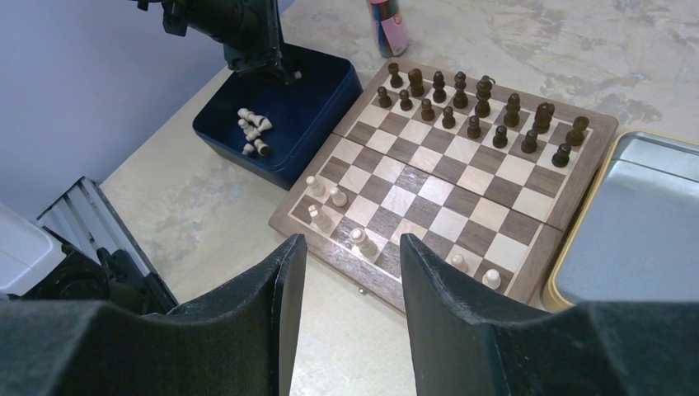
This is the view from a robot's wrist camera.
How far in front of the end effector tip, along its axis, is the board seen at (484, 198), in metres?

About 0.154 metres along the axis.

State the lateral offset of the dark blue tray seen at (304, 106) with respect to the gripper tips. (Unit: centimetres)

My estimate is 7.5 centimetres left.

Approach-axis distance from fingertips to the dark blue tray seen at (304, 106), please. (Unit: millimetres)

Looks like 364 millimetres.

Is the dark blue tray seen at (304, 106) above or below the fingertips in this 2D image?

In the 2D image, the dark blue tray seen at (304, 106) is above the fingertips.

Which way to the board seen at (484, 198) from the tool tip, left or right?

Hmm, right.

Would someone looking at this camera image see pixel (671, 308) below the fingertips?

Yes.

